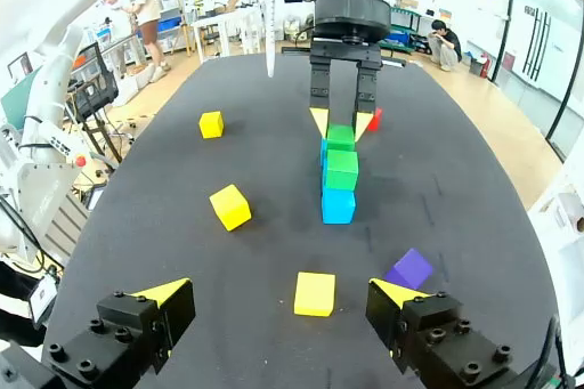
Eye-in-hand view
Prompt: With y measured downward from the top of the image, whose center has the lower y number, the green cube seen at (341, 169) or the purple cube seen at (412, 269)?
Response: the green cube

Prompt: A person facing the same way as the camera: which side of the yellow cube seen at (229, 203) is the green cube seen at (341, 169) on for them, right or left?
Response: right

Prompt: Making a two-panel strip of the yellow cube seen at (229, 203) and the green cube seen at (341, 169) arranged as they are in the photo, which panel goes on the right, the green cube seen at (341, 169) or the yellow cube seen at (229, 203)?
Response: the green cube

Prompt: If the photo is cropped starting at the upper edge, would the green cube seen at (341, 169) be removed before the purple cube seen at (412, 269)?
Response: yes

